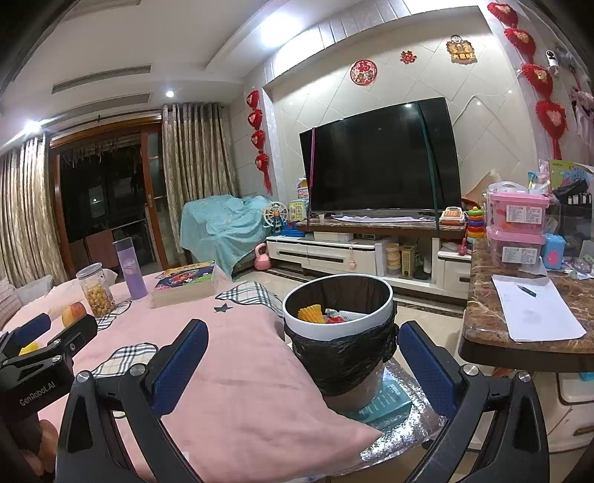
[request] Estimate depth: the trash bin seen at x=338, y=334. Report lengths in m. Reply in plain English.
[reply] In camera coordinates, the trash bin seen at x=338, y=334 has a depth of 0.317 m.
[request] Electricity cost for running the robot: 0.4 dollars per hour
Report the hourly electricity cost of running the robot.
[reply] 0.4 dollars per hour
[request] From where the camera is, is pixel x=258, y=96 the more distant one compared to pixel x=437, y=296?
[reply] yes
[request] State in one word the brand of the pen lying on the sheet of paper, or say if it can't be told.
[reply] Unknown
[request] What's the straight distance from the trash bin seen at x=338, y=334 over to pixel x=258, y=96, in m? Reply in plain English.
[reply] In the real scene, the trash bin seen at x=338, y=334 and pixel x=258, y=96 are separated by 2.579 m, point to point.
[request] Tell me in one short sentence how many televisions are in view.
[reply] There is one television in view.
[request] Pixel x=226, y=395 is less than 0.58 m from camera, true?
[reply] yes
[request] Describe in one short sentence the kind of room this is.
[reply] It is a home living room with patterned curtains and decorated walls.
